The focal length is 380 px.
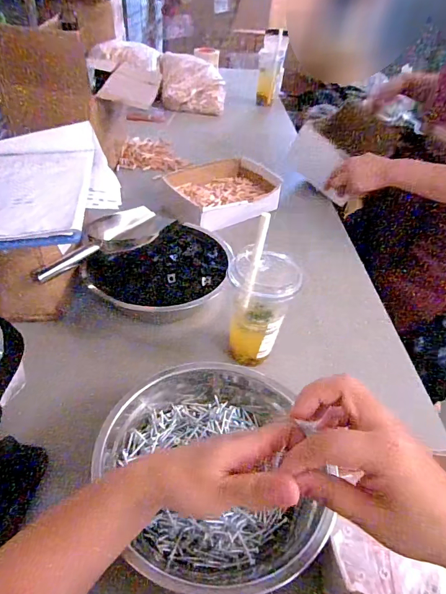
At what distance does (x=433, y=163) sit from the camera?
88.9 cm

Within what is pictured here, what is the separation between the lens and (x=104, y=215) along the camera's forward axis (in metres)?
0.646

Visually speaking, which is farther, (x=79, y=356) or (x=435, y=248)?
(x=435, y=248)

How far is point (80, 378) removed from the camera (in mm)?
500

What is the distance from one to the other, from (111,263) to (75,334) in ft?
0.411

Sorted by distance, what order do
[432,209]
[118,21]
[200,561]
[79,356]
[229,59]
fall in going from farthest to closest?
[229,59], [118,21], [432,209], [79,356], [200,561]

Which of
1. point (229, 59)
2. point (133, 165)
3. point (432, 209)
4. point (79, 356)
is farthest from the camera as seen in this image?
point (229, 59)

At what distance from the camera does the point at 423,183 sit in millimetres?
908

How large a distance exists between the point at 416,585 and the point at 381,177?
826 millimetres

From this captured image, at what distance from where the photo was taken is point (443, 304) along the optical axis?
0.924 metres

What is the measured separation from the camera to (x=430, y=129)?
2.991 feet

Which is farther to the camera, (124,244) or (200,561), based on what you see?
(124,244)

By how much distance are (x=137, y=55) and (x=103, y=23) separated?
210mm

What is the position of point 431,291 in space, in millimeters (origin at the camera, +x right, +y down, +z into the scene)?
(483, -3, 934)

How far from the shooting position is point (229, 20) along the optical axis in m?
2.160

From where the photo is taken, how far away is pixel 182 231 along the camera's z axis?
2.148 ft

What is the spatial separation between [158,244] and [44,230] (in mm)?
198

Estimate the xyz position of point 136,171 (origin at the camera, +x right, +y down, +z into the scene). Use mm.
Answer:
(-233, -318, 1023)

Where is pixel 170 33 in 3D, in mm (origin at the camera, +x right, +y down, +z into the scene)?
(-289, -1350, 2164)

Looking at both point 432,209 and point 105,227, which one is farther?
point 432,209

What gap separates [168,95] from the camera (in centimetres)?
133.9

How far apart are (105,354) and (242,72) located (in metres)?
1.255

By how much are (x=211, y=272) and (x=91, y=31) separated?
1.281 m
